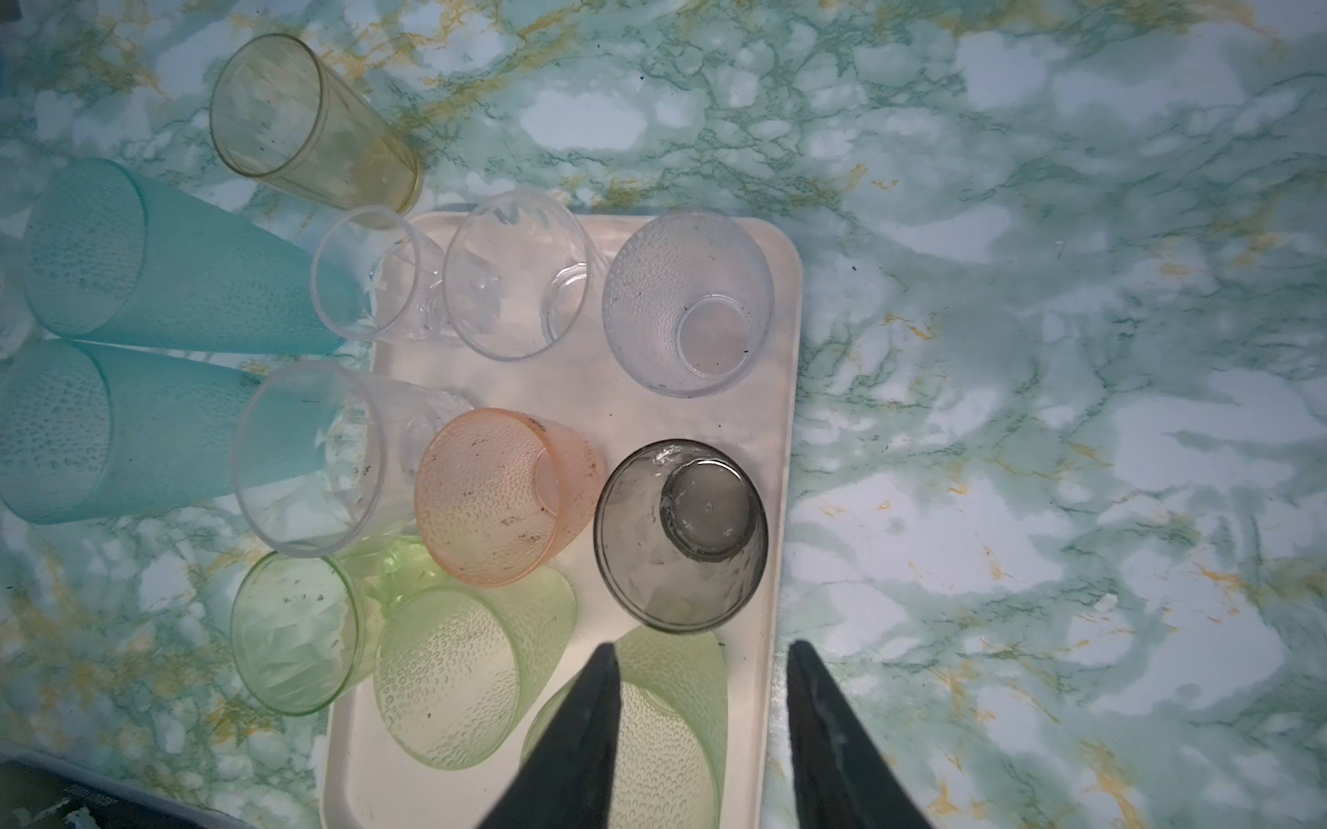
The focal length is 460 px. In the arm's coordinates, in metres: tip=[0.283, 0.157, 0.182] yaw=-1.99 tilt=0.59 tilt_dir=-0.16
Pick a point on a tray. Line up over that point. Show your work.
Tray: at (573, 387)
Spot straight below the gripper: (746, 531)
Error right in the picture ≈ -0.104 m
Error up in the picture ≈ 0.078 m
Picture right, in the arm's axes = (cos(yaw), sin(yaw)) = (cos(-1.99), sin(-1.99)) = (-0.407, -0.913)
Picture up, in the arm's axes = (-sin(yaw), cos(yaw)) = (0.913, -0.407)
Move = error right * picture right + error up * picture up = -0.104 * (-0.407, -0.913) + 0.078 * (0.913, -0.407) = (0.114, 0.063) m
Target = tip + move = (0.283, 0.157) + (0.114, 0.063) = (0.397, 0.220) m
Length of the move = sqrt(0.114^2 + 0.063^2) = 0.130 m
Already lined up (within 0.02 m)? 0.130 >= 0.02, so no
